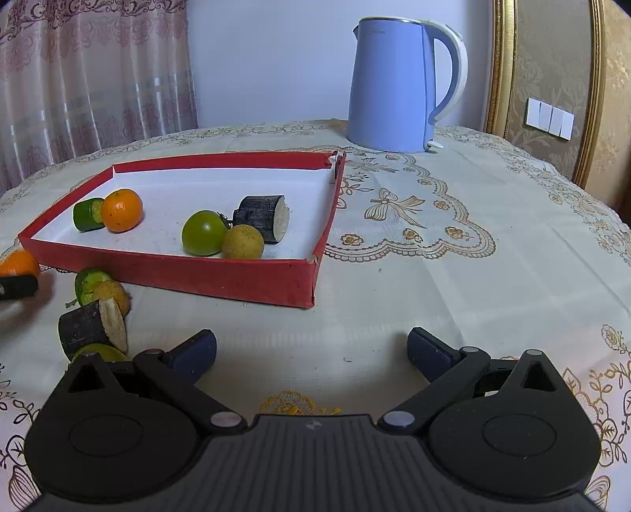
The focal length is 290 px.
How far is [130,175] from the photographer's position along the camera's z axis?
33.4 cm

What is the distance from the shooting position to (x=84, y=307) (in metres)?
0.128

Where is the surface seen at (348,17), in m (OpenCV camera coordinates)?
(0.120, -0.859, 0.758)

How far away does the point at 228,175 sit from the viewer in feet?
1.049

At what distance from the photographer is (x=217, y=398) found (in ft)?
0.415

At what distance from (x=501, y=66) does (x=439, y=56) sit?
225 millimetres

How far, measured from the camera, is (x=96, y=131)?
30.22 inches

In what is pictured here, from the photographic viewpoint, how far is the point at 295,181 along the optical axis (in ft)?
1.020

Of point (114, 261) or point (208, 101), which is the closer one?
point (114, 261)

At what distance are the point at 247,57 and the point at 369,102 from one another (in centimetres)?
87.7

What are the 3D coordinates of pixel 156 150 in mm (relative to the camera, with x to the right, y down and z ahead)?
(-299, -214, 474)

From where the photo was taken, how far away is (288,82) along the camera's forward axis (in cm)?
99.4

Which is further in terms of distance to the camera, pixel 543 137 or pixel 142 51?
pixel 142 51

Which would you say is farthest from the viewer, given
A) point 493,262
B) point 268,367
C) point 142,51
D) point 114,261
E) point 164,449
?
point 142,51

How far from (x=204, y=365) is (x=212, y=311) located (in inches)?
2.28

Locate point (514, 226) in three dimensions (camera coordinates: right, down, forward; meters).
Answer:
(0.212, -0.038, 0.258)

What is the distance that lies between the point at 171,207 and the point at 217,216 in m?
0.110

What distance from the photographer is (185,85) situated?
43.16 inches

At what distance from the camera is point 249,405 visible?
12.5cm

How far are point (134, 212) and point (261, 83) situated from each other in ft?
3.415

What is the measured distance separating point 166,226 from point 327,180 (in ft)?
0.561

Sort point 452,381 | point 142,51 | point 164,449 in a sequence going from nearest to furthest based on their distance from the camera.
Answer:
point 164,449
point 452,381
point 142,51
